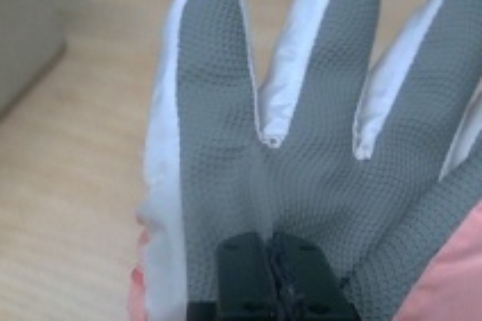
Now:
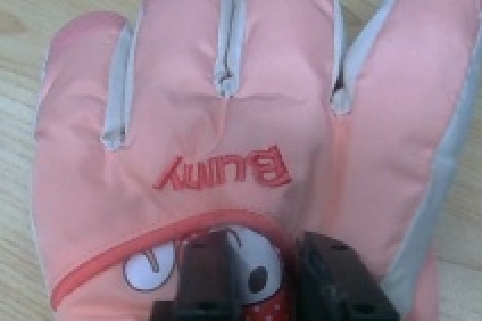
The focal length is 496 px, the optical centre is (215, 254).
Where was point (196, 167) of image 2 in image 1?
out of view
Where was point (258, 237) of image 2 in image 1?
out of view
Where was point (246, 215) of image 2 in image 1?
out of view
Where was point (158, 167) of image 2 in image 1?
out of view
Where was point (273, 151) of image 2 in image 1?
out of view
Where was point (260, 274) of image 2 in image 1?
out of view
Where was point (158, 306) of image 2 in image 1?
on the gripper
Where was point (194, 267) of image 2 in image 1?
on the gripper
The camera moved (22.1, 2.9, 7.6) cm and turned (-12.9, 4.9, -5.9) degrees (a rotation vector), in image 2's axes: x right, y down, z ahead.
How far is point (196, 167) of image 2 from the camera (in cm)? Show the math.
Same point in image 1: out of view, so can't triangulate
Depth by eye: about 9.7 cm
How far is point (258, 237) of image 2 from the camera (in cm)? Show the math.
Same point in image 1: out of view, so can't triangulate
Depth by eye: about 9.5 cm
